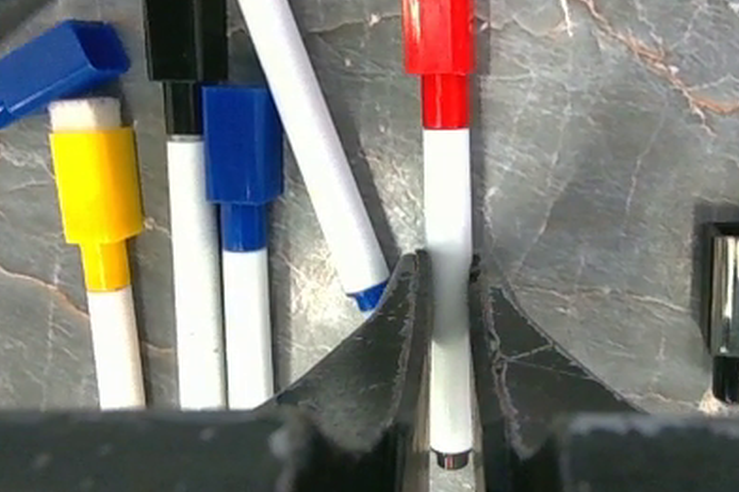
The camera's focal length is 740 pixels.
depth to the yellow cap near (91, 155): 151 millimetres.
depth reading for the blue cap near (74, 57): 147 millimetres.
the yellow cap near (91, 155) end-to-end length: 41 millimetres.
